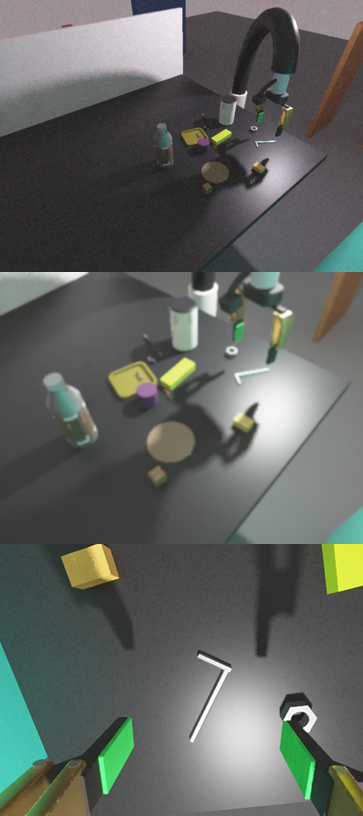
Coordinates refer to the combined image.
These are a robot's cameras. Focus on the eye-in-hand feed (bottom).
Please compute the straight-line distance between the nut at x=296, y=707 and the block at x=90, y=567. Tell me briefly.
The estimated distance from the block at x=90, y=567 to the nut at x=296, y=707 is 21.0 cm.
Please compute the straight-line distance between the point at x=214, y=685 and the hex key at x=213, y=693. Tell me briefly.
The estimated distance from the hex key at x=213, y=693 to the point at x=214, y=685 is 0.8 cm.
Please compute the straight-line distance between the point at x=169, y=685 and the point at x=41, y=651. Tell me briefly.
The estimated distance from the point at x=41, y=651 to the point at x=169, y=685 is 12.9 cm.
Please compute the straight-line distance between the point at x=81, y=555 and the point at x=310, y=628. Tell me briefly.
The estimated distance from the point at x=310, y=628 to the point at x=81, y=555 is 19.8 cm.
